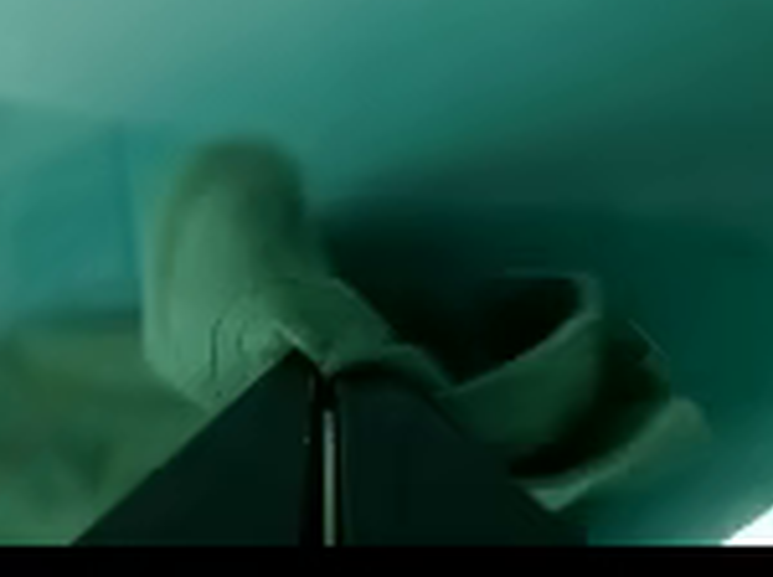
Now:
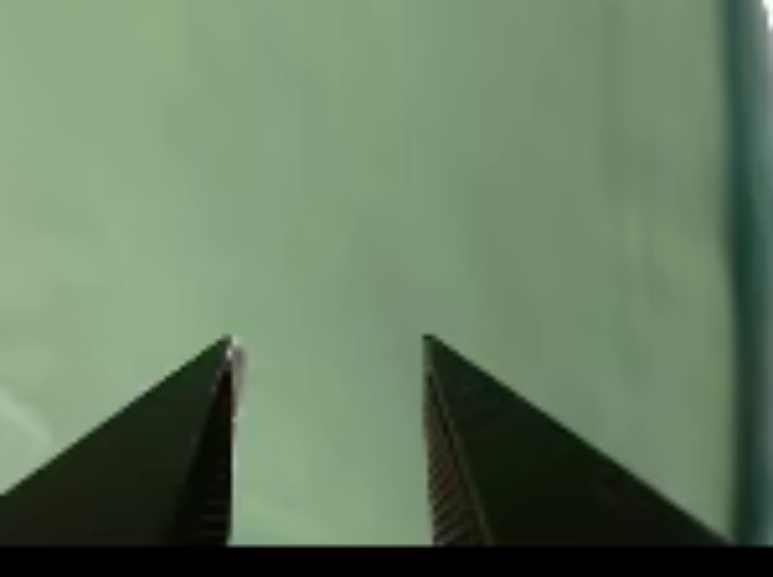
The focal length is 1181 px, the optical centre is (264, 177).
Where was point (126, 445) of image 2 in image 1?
on the gripper
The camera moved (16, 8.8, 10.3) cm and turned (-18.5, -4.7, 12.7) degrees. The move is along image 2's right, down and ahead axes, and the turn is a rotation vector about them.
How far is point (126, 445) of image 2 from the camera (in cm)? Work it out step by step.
Same point in image 1: it moves with the camera, so can't triangulate
Depth by eye ≈ 15.2 cm
